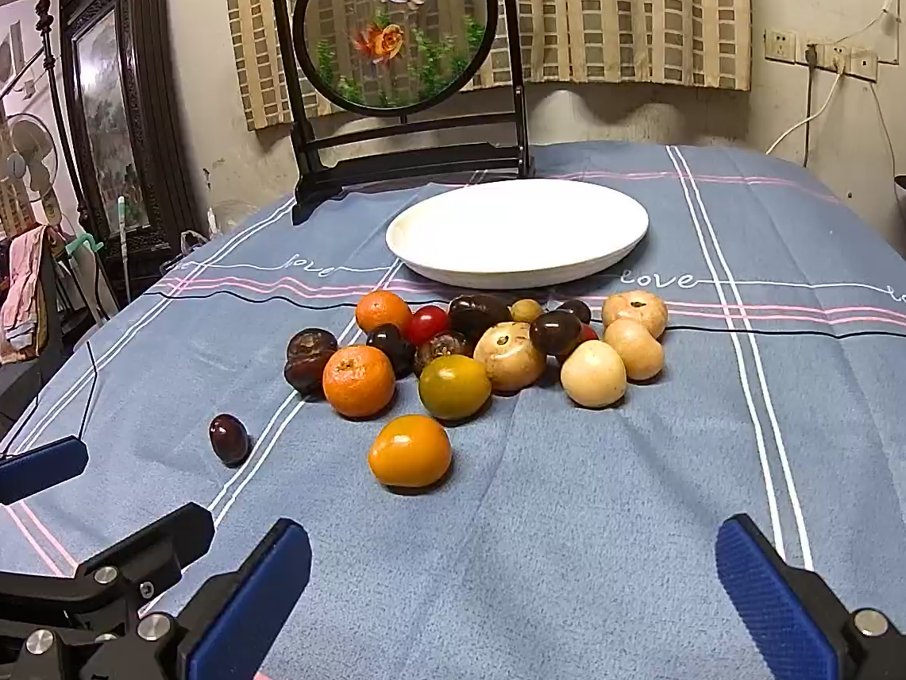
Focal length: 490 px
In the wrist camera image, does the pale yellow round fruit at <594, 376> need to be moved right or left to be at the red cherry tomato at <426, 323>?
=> Left
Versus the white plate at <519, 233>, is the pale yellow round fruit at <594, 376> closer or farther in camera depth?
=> Closer
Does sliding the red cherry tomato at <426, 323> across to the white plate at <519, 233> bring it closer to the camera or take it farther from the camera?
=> Farther
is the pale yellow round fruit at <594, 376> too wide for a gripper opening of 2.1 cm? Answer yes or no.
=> Yes
